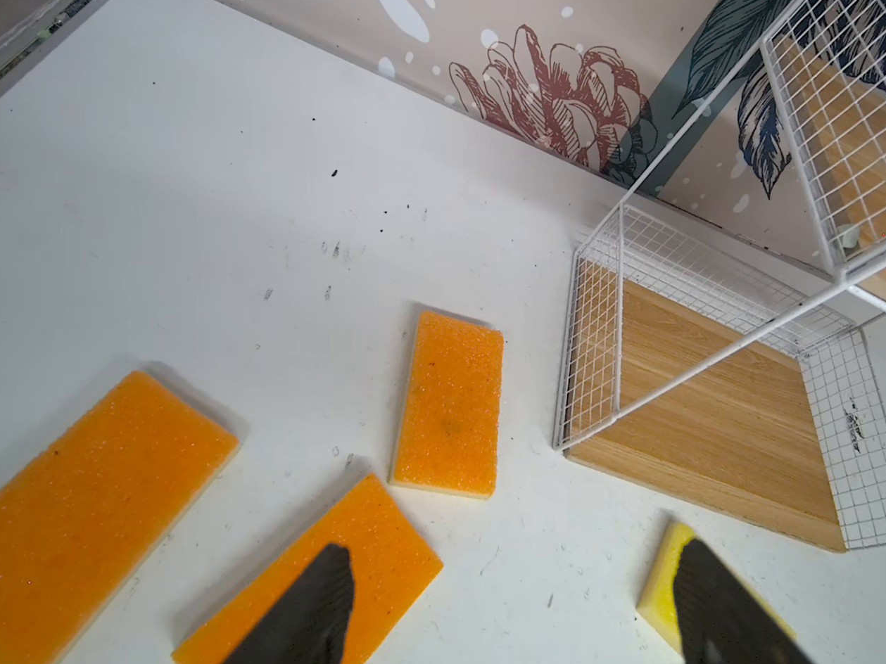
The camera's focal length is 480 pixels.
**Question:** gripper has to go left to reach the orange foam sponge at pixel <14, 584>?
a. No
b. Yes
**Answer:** b

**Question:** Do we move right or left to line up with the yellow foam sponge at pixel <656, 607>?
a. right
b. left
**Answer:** a

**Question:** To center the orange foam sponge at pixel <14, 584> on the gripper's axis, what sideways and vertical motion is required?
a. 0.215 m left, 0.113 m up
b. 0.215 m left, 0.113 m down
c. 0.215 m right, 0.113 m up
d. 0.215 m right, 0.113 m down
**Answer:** b

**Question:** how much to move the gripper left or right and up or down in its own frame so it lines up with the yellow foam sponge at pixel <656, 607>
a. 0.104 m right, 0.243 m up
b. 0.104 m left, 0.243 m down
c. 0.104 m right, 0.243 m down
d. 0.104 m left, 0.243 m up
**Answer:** c

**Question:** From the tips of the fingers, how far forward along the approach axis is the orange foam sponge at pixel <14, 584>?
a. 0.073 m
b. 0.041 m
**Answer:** a

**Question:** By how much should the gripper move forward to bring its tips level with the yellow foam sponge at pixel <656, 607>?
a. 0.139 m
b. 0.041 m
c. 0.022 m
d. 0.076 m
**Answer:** a

